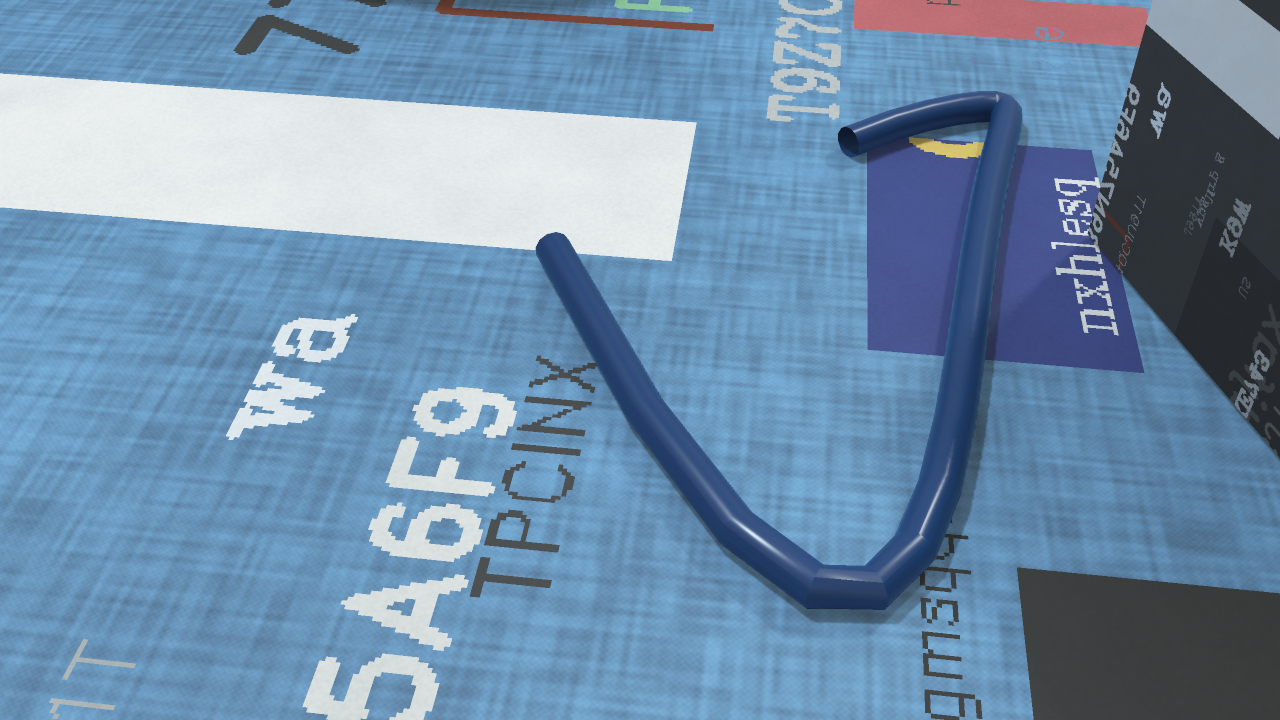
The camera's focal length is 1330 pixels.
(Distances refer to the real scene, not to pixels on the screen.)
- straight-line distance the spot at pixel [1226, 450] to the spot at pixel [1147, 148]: 0.052 metres
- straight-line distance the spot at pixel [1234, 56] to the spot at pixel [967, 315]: 0.054 metres
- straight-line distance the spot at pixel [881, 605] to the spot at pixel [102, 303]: 0.139 metres
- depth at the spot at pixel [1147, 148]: 0.217 metres
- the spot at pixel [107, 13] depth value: 0.303 metres
